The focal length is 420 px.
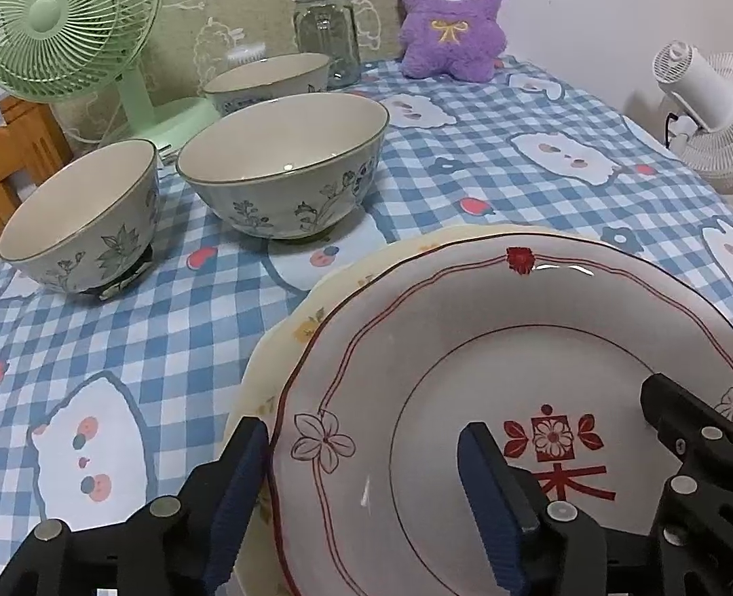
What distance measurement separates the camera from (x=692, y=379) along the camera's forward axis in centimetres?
12.3

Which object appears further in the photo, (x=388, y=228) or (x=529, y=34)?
(x=529, y=34)

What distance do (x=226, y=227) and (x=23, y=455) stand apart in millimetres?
205

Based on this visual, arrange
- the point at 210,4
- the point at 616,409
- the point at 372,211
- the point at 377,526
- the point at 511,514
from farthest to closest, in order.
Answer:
the point at 210,4, the point at 372,211, the point at 616,409, the point at 377,526, the point at 511,514

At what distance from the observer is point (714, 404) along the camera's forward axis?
0.367 feet

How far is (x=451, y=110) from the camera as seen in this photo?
0.394m

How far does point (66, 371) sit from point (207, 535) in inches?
8.27

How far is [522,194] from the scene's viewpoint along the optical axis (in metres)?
0.277

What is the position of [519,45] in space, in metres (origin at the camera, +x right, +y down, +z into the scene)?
(0.246, -0.411, 0.551)

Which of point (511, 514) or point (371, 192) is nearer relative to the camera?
point (511, 514)

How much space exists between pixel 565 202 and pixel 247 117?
0.230 m

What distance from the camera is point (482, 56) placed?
1.452ft

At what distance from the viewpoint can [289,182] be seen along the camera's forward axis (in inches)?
7.41

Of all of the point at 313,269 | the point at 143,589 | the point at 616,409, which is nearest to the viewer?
the point at 143,589

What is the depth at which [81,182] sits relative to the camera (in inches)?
9.86

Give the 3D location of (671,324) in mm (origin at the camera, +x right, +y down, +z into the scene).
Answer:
(121, 9, 133)

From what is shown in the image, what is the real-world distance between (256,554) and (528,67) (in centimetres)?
63.4

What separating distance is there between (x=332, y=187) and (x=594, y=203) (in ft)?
0.635

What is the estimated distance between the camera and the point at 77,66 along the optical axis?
28.1 cm

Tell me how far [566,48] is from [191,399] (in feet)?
2.437

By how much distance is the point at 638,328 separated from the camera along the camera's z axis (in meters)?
0.142

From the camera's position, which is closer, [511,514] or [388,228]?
[511,514]

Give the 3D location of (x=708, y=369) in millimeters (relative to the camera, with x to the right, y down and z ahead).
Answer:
(131, 25, 118)
